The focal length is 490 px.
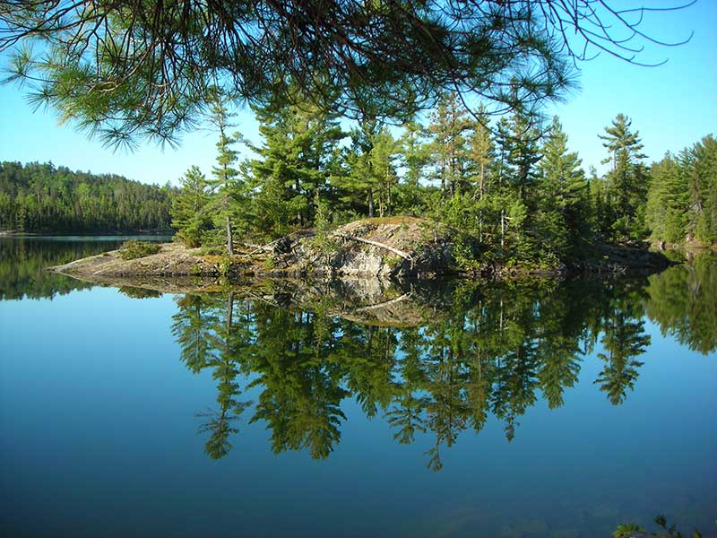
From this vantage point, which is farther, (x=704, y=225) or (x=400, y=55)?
(x=704, y=225)

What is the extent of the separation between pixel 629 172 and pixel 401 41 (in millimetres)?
44327

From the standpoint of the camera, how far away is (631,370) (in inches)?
355

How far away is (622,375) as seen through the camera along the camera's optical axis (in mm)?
8727

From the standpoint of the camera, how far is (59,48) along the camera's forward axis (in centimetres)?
490

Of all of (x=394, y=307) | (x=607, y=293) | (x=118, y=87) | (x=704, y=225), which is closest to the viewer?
(x=118, y=87)

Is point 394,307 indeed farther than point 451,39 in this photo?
Yes

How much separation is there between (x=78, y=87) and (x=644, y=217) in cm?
5453

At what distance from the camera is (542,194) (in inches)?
1203

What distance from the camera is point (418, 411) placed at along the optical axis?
6.68 meters

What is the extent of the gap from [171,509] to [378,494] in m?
1.87

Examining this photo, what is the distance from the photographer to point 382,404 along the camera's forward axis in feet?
22.8

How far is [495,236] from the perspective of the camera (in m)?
29.2

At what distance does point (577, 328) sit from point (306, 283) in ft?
41.8

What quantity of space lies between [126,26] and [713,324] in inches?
591

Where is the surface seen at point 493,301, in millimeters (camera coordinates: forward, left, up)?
(17250, -4733, -1148)

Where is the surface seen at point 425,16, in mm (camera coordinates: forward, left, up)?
(4617, -627, 2369)

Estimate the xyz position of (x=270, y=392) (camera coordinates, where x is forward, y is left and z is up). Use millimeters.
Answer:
(7348, 1319, -1842)

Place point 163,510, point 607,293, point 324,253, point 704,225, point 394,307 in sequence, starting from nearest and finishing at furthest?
point 163,510 → point 394,307 → point 607,293 → point 324,253 → point 704,225

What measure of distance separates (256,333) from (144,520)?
727cm

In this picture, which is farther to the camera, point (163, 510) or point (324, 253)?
point (324, 253)

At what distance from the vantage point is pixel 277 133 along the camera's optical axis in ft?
92.5

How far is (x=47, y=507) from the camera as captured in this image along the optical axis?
4387 mm
